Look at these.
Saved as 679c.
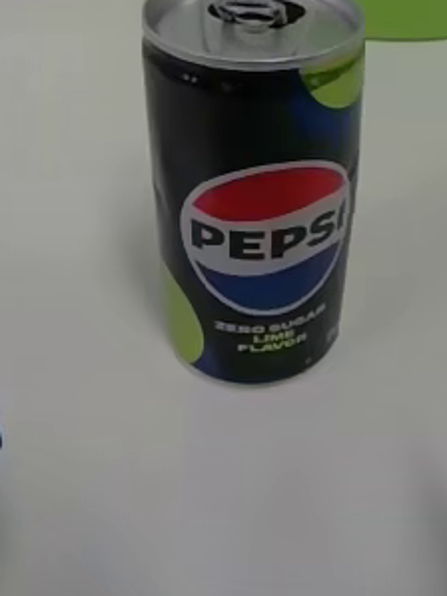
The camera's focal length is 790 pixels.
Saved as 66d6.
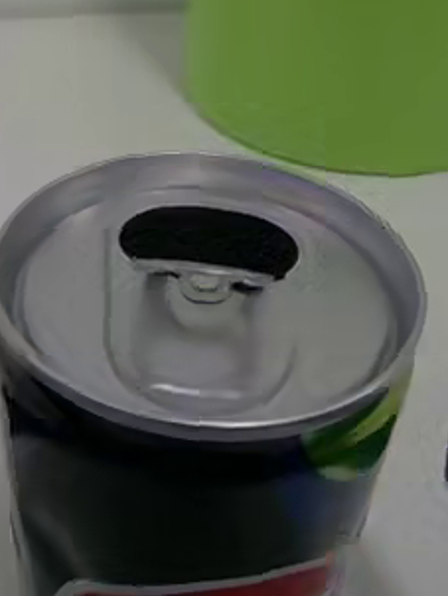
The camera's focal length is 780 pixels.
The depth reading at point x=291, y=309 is 94 millimeters.
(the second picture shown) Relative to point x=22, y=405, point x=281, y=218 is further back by 24 millimeters.
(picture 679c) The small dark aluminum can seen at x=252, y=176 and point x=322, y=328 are 61 millimeters apart.
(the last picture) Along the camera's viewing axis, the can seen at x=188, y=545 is 87 millimeters out.
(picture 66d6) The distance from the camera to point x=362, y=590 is 174 millimeters.
